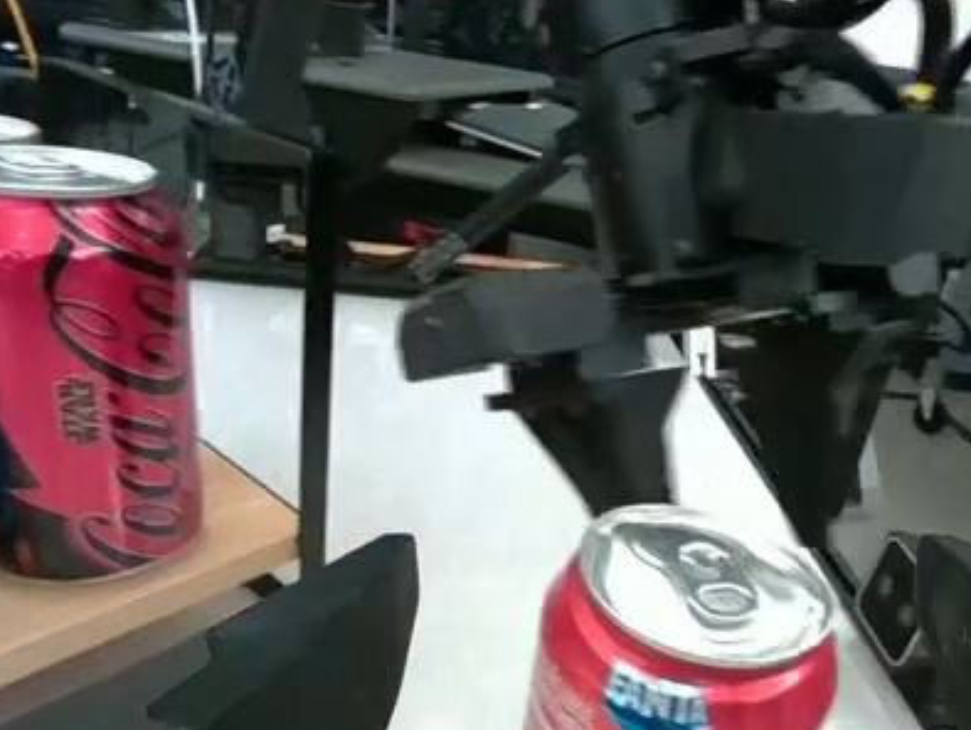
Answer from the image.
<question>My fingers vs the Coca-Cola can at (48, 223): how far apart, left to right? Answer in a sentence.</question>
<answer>The sideways correction needed to align the end effector with the Coca-Cola can at (48, 223) is 14.8 centimetres left.</answer>
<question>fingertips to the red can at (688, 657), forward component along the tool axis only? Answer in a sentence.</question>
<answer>Counting only the direction the gripper points, the red can at (688, 657) is ahead of the jaw tips by 2.5 centimetres.</answer>
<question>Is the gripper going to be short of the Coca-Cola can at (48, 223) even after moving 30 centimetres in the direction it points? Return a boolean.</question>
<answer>False</answer>
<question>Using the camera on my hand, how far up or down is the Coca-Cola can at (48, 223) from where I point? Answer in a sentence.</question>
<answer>On the wrist cam picture, the Coca-Cola can at (48, 223) is away from where the fingers aim, vertically, by 3.5 centimetres up.</answer>
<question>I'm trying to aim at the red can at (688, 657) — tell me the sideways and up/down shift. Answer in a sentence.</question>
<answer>Before approaching the red can at (688, 657), the arm must first move 0.8 centimetres right and 3.3 centimetres down.</answer>
